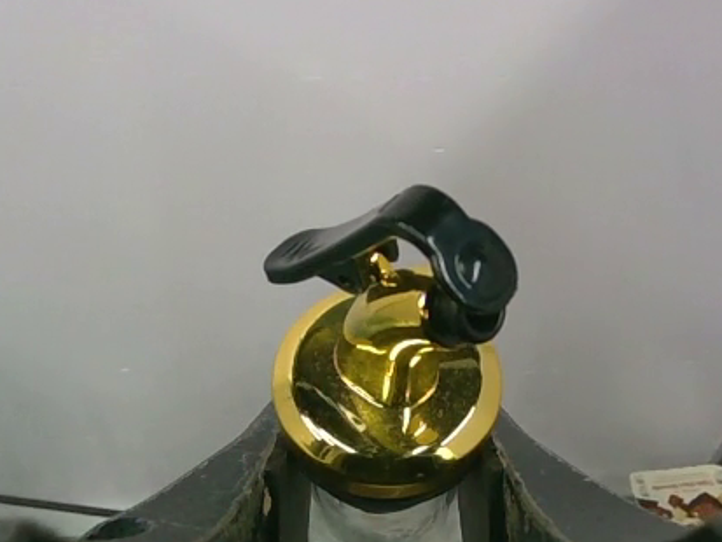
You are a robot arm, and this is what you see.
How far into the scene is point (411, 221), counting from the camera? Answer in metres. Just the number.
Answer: 0.093
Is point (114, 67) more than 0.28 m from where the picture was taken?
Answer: yes
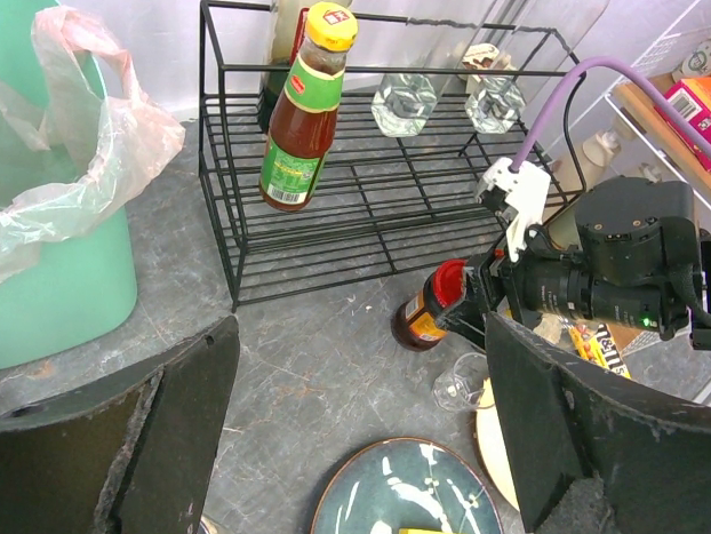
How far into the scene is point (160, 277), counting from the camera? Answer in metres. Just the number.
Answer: 0.518
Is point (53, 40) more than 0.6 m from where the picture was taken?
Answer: no
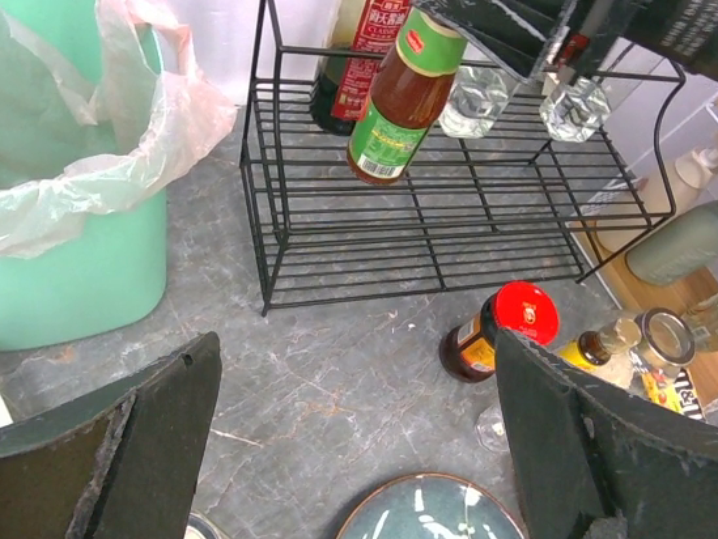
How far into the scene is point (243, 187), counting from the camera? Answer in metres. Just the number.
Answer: 0.616
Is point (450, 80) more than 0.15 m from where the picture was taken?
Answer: yes
